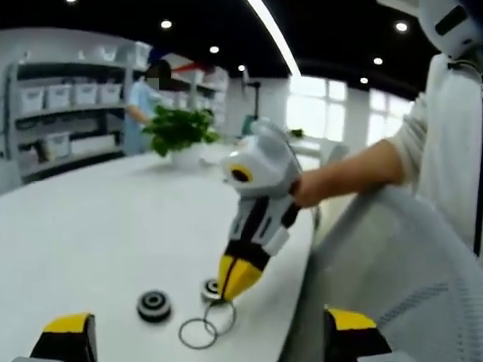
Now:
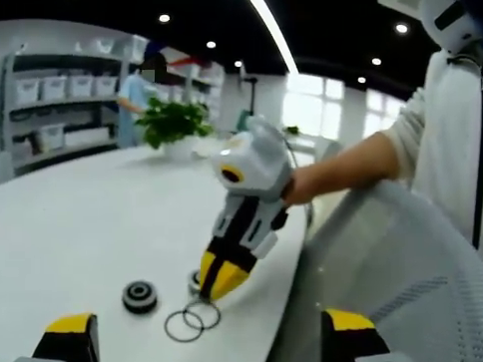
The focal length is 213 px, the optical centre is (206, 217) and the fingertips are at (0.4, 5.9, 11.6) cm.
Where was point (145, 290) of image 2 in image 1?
[159, 300]
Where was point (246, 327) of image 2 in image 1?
[258, 334]
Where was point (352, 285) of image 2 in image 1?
[359, 290]
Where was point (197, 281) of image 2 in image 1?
[209, 290]
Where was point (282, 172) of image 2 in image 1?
[290, 169]
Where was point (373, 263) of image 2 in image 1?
[380, 269]
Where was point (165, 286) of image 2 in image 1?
[178, 295]
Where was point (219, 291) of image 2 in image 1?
[232, 290]
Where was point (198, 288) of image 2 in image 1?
[210, 296]
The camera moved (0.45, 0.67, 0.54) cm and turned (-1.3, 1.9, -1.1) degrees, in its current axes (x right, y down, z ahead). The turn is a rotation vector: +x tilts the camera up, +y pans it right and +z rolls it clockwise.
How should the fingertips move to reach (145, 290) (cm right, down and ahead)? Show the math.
In image 1: (159, 300)
Lens distortion: small
Without the rotation = (159, 300) rotated by (1.3, -1.9, 1.1) degrees = (150, 294)
Disparity in x = 150 - 145 = 5 px, too small to triangulate
Depth ≈ 23.5 cm
Right of the camera ≈ -7.2 cm
Down from the camera ≈ 8.8 cm
From the fingertips = (right, down, depth) - fingertips = (-7.2, 8.8, 23.5) - (0.4, 5.9, 11.6) = (-7.6, 2.9, 11.9) cm
Between the fingers? no
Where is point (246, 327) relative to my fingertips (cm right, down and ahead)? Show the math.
In image 1: (258, 334)
Lens distortion: too large to triangulate
Depth ≈ 22.0 cm
Right of the camera ≈ 4.7 cm
Down from the camera ≈ 12.8 cm
From the fingertips = (right, down, depth) - fingertips = (4.7, 12.8, 22.0) - (0.4, 5.9, 11.6) = (4.3, 6.9, 10.4) cm
Between the fingers? no
